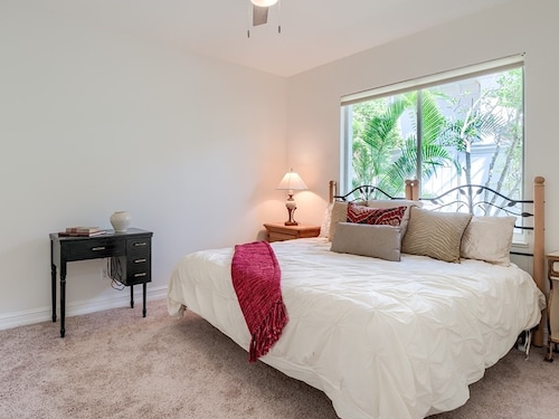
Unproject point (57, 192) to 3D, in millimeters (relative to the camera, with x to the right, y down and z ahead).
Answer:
(-1947, -148, 3101)

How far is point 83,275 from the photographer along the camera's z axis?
329 cm

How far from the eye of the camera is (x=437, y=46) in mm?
3411

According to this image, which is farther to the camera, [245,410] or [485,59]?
[485,59]

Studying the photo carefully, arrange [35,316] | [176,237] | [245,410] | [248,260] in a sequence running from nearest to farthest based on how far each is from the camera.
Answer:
[245,410] → [248,260] → [35,316] → [176,237]

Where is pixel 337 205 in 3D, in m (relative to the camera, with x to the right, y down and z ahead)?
(0.54, -0.05, 3.57)

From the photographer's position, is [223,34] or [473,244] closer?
[473,244]

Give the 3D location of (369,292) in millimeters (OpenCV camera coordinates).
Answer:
(437, 403, 1868)

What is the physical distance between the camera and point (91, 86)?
3.24 metres

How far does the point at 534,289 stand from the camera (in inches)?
105

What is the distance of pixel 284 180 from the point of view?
176 inches

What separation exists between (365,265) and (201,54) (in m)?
2.90

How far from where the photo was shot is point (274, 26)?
3.30 meters

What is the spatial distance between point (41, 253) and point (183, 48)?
2.43m

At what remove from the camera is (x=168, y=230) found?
3.83 meters

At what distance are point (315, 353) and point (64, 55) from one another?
10.4 ft

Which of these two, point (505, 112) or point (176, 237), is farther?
point (176, 237)

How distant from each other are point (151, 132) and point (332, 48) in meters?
2.10

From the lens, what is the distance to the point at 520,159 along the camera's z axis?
314 cm

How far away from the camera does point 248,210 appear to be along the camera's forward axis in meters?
4.51

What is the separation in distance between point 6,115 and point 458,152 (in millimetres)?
3928

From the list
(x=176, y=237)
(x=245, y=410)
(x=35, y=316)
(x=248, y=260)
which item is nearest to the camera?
(x=245, y=410)

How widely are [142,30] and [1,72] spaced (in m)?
1.24
